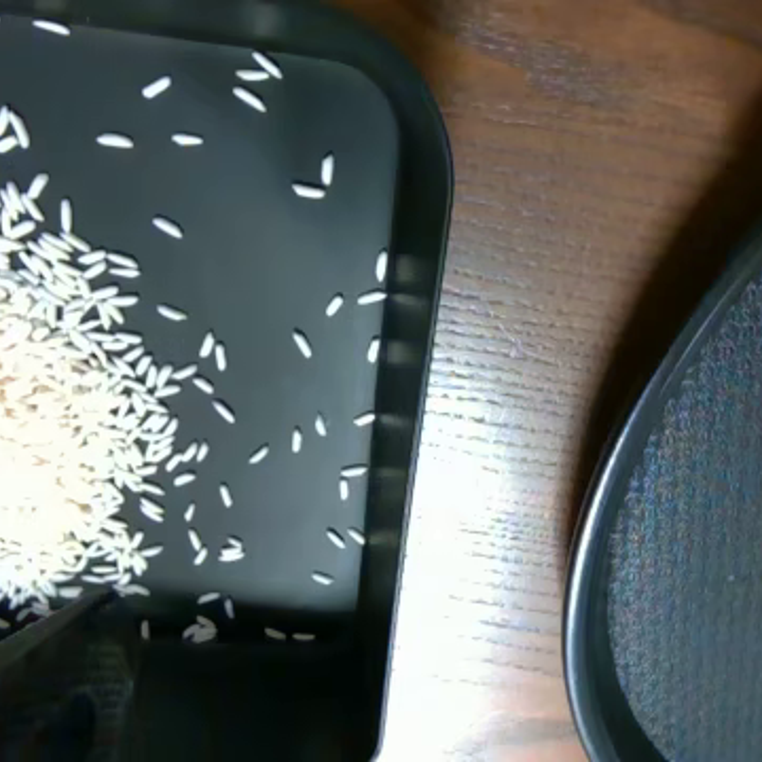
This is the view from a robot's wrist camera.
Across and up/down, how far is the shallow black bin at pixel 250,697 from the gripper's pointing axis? 6.0 centimetres left / 9.6 centimetres down.
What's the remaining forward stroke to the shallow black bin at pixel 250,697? 6.6 centimetres.
